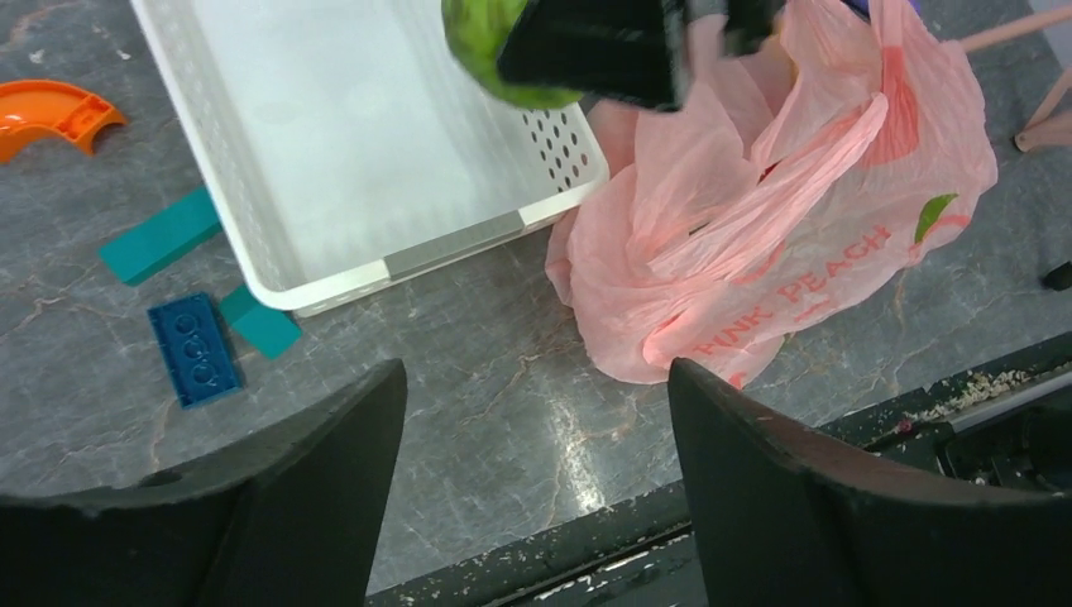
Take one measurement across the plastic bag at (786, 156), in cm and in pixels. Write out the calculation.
Real size ≈ 27.7 cm
Edges: (573, 305), (953, 41)
Apparent size = sqrt((953 - 573)^2 + (305 - 41)^2) = 463 px
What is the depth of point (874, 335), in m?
0.449
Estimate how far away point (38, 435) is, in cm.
30.2
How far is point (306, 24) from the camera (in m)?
0.390
